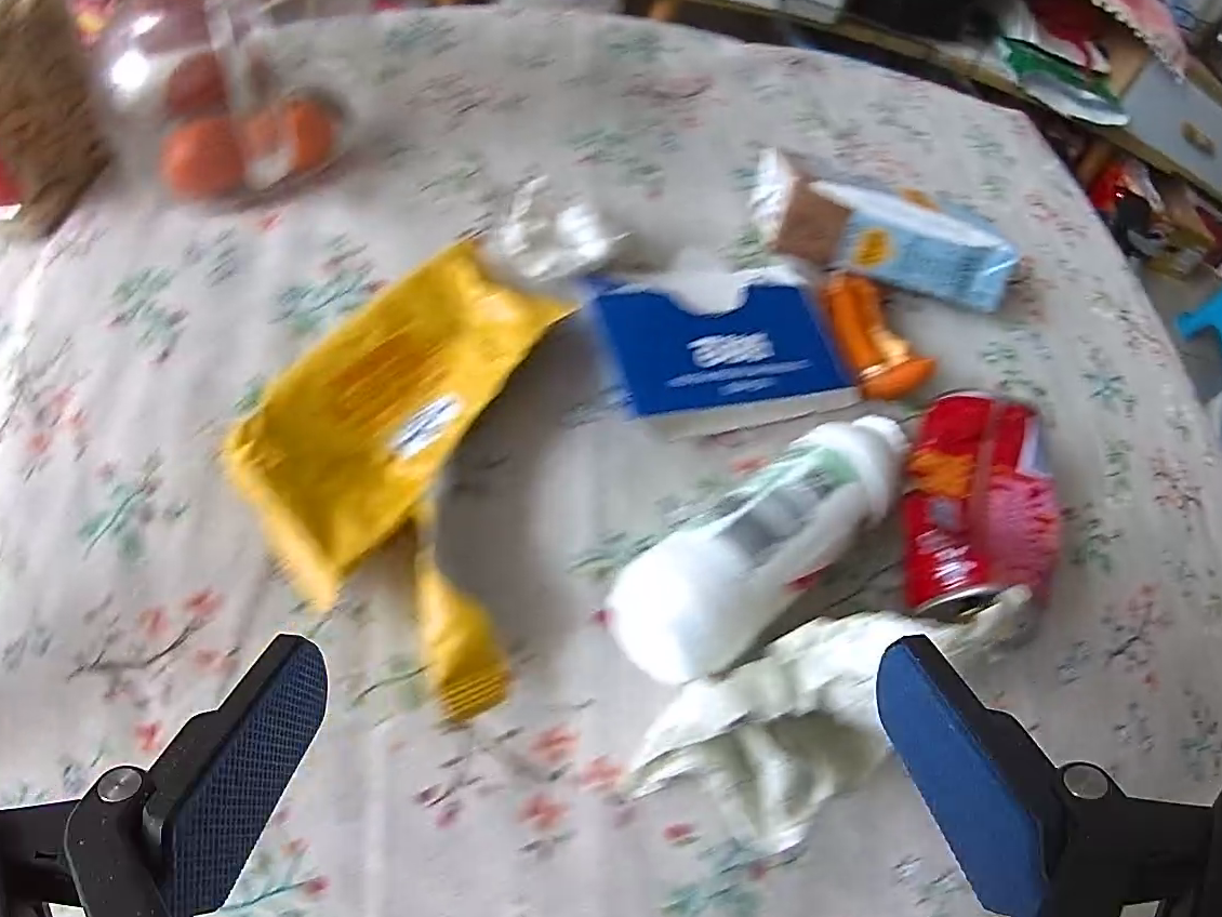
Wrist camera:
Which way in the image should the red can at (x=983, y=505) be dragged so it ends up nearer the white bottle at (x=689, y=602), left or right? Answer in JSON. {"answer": "left"}
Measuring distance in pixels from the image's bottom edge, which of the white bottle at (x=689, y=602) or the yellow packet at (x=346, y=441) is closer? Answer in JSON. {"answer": "the white bottle"}
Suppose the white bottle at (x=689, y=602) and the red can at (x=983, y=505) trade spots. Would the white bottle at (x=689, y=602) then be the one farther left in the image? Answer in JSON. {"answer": "no"}
